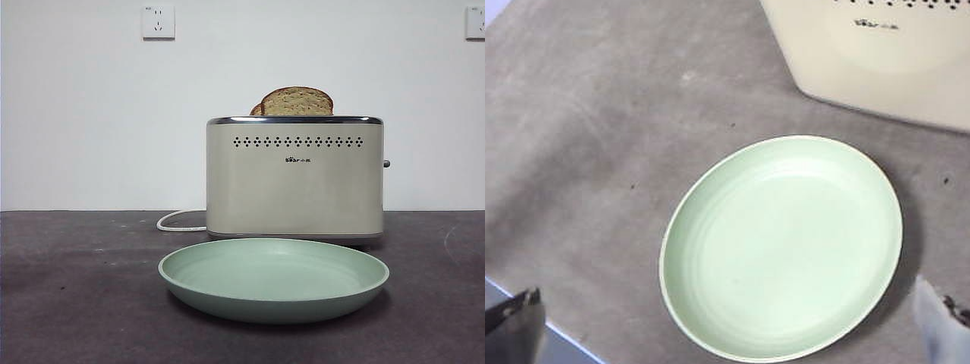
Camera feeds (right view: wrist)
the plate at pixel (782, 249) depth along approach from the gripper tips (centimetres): 27.9
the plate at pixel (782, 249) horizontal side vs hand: right
